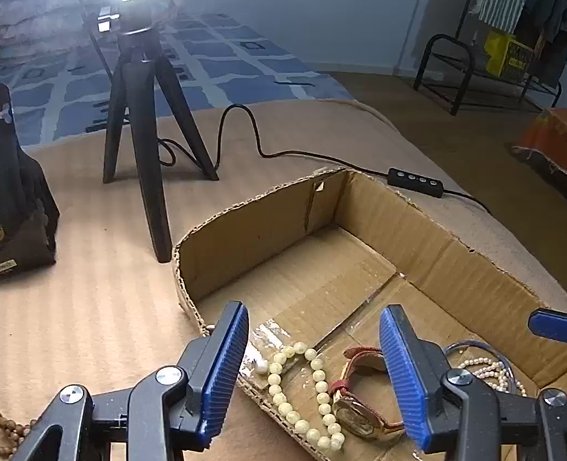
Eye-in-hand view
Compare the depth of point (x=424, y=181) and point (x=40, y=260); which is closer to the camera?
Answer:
It's point (x=40, y=260).
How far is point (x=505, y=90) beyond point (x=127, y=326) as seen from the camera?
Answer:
by 1915 mm
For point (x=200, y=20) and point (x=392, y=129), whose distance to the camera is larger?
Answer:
Point (x=200, y=20), I'd say.
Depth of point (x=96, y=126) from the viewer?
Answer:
421 mm from the camera.
